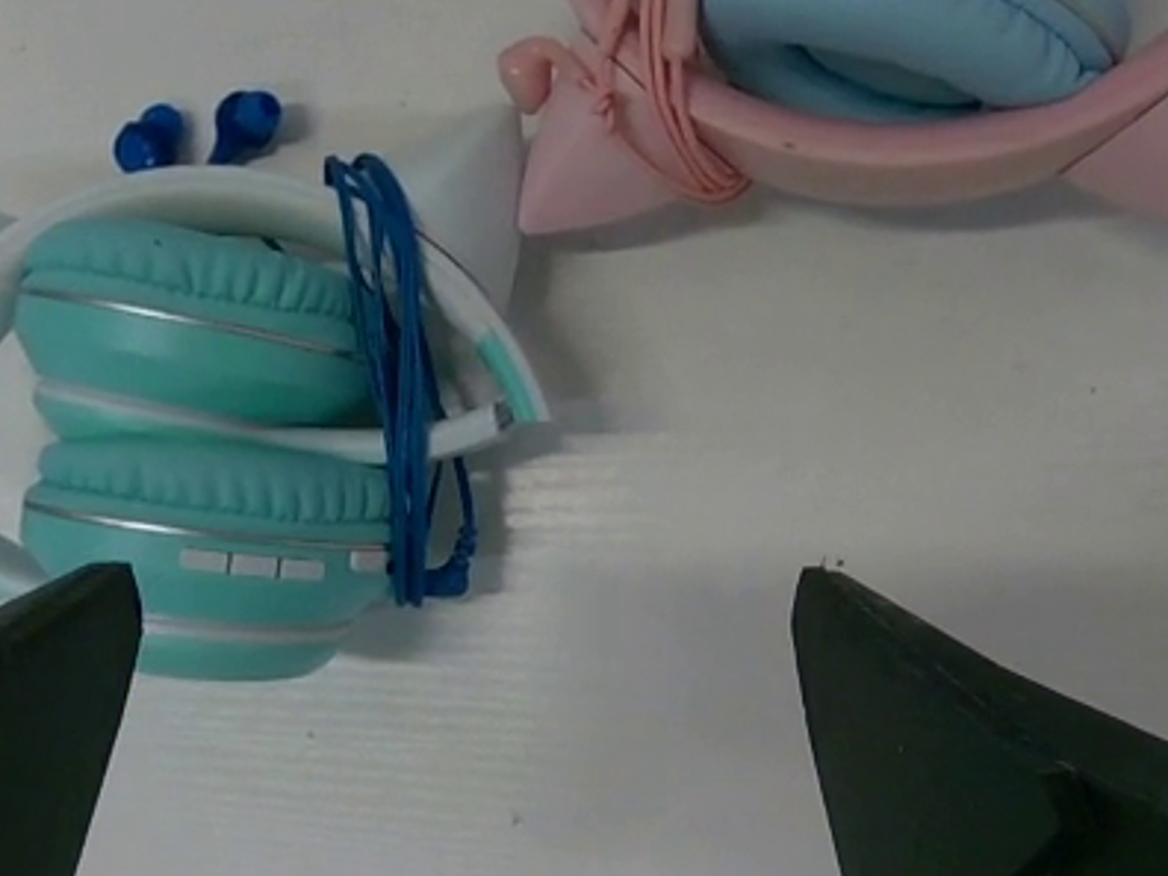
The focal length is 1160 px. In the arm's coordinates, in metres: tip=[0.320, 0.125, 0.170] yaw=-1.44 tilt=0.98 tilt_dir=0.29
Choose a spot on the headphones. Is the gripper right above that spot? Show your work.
Headphones: pixel (901, 28)
Going straight down, the gripper lands at: (626, 575)
Error right in the picture: about 0.064 m
Error up in the picture: about 0.107 m
Picture right, in the arm's axes = (cos(yaw), sin(yaw)) = (cos(-1.44), sin(-1.44)) = (0.130, -0.991)
Picture up, in the arm's axes = (-sin(yaw), cos(yaw)) = (0.991, 0.130)
Move = error right * picture right + error up * picture up = 0.064 * (0.130, -0.991) + 0.107 * (0.991, 0.130) = (0.114, -0.050) m
Target = tip + move = (0.320, 0.125) + (0.114, -0.050) = (0.434, 0.075) m
Length of the move = sqrt(0.114^2 + (-0.050)^2) = 0.124 m
Lined up (within 0.02 m)? 0.124 >= 0.02, so no
